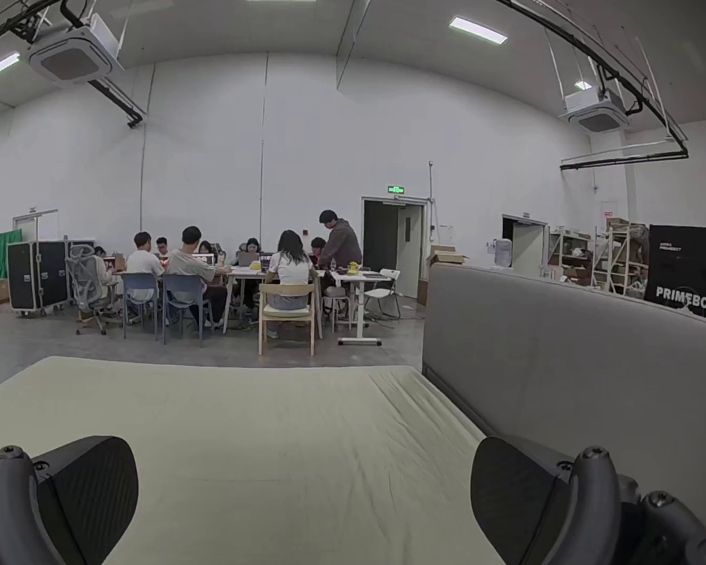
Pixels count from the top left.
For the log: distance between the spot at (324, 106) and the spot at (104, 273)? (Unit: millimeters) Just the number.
5322

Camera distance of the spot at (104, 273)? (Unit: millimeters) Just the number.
2893

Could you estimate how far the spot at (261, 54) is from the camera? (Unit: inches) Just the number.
209

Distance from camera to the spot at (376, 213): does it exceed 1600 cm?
no

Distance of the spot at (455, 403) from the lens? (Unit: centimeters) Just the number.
108

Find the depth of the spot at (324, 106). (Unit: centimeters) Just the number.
580

